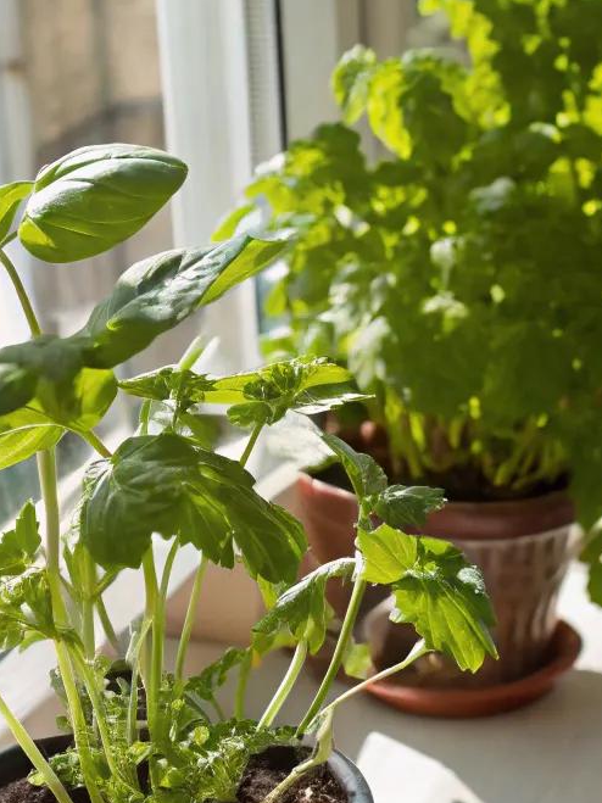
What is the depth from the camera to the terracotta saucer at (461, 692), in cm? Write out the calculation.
Edge pixels: (375, 702), (579, 633)
True span across the line of sight ≈ 12.5 cm
Apparent span = √((579 - 375)² + (702 - 633)²) = 215 px
Focal length ≈ 1750 px
Depth = focal length · true span / apparent span = 1750 · 12.5 / 215 = 101.7 cm
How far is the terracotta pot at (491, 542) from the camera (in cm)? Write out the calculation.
Edge pixels: (308, 550), (573, 550)
True span across the line of sight ≈ 15.1 cm
Apparent span = 573 - 308 = 265 px
Depth = focal length · true span / apparent span = 1750 · 15.1 / 265 = 99.7 cm
